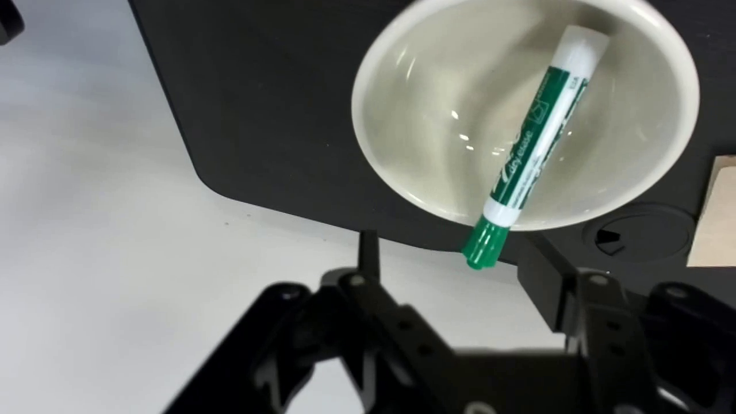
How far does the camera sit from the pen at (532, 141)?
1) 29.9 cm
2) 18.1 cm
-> 2)
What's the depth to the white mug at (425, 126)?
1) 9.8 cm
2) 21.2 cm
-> 2)
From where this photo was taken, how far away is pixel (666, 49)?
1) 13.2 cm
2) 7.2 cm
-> 1)
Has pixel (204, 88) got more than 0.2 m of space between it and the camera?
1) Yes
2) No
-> 1)
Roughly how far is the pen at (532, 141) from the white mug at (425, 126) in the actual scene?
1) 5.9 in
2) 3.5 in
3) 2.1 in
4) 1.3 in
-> 3)
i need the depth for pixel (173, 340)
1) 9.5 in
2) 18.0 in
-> 2)
